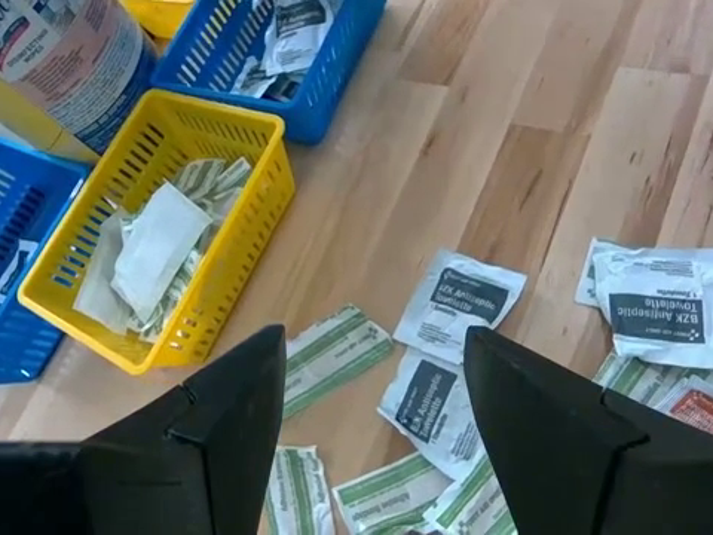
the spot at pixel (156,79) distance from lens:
29.9 centimetres
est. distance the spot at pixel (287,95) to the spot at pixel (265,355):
25.9 centimetres
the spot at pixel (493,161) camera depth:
27.8 centimetres
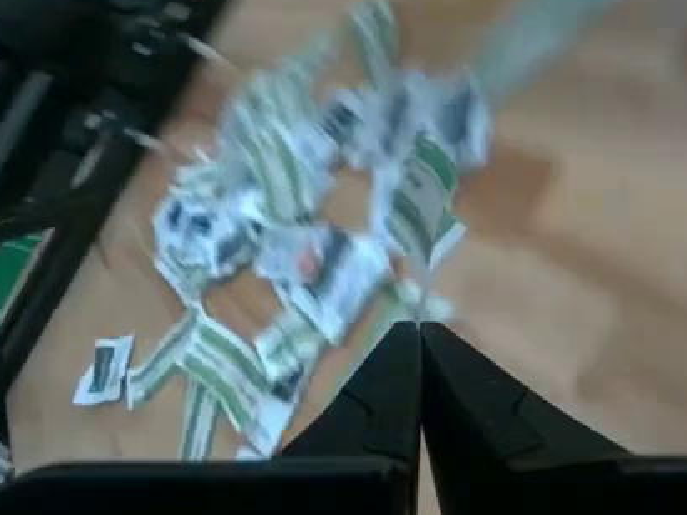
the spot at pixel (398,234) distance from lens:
26.0 centimetres
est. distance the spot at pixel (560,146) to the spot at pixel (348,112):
14.6 centimetres
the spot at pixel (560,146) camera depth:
21.4 centimetres
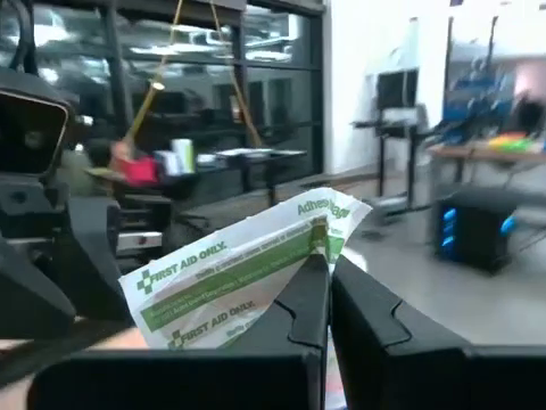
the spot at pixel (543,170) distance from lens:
281.8 centimetres
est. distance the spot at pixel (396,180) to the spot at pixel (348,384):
467.6 centimetres
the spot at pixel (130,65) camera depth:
348.3 centimetres
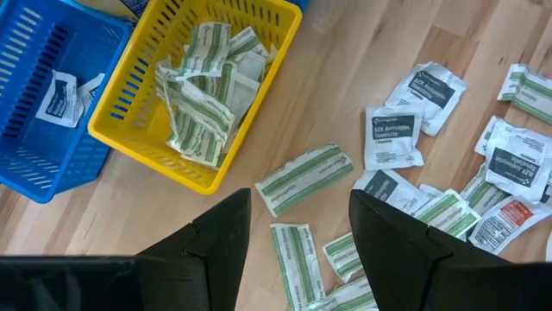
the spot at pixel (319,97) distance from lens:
25.3 centimetres
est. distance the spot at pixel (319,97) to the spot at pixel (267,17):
7.9 centimetres
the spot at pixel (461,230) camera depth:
22.3 centimetres
